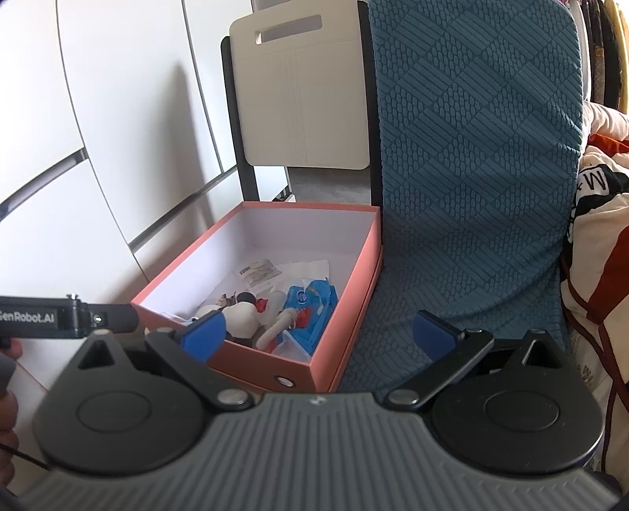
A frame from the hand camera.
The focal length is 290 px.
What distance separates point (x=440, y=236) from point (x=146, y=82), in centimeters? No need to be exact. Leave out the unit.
72

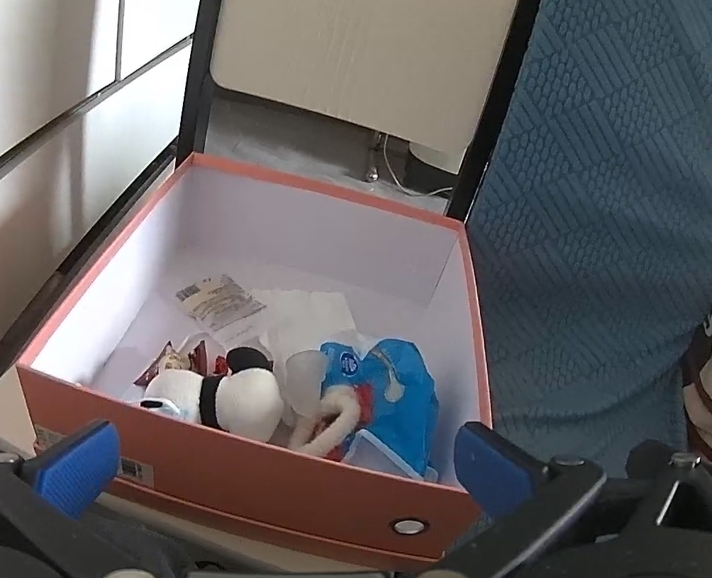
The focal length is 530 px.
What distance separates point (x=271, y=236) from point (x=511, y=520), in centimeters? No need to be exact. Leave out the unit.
55

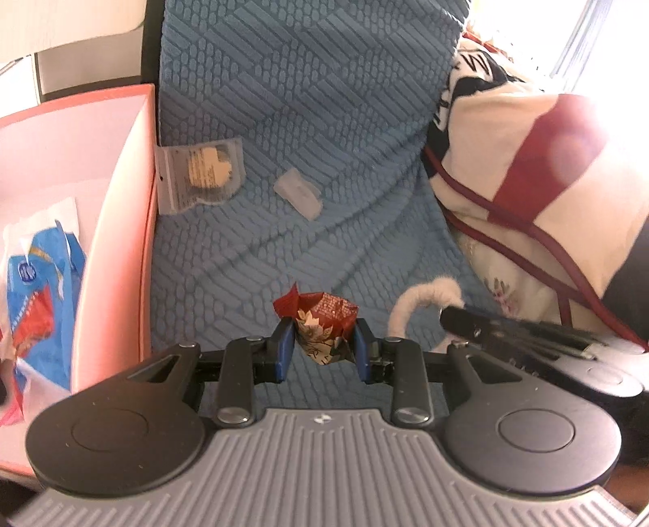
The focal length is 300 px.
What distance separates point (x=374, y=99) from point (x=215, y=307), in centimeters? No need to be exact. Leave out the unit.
31

